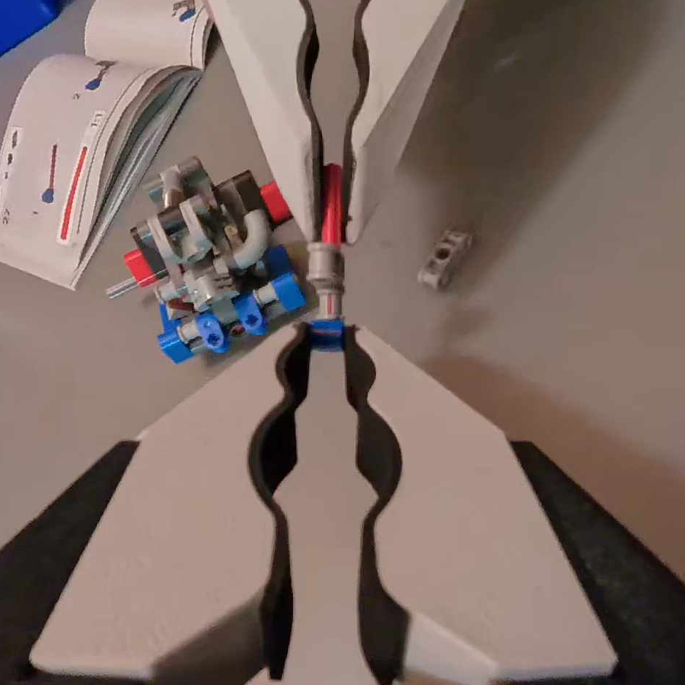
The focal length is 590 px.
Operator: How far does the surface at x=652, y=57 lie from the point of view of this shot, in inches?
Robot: Looks like 8.5 inches.
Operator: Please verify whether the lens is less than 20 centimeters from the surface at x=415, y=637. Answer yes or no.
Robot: yes
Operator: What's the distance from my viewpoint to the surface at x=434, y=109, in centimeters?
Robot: The surface at x=434, y=109 sits about 24.8 centimeters away.
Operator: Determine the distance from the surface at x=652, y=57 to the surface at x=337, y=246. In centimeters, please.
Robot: Roughly 14.9 centimeters.
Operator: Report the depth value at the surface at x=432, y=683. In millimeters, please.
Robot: Close to 67 millimeters.
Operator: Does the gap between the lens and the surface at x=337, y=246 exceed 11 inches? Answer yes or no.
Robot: no
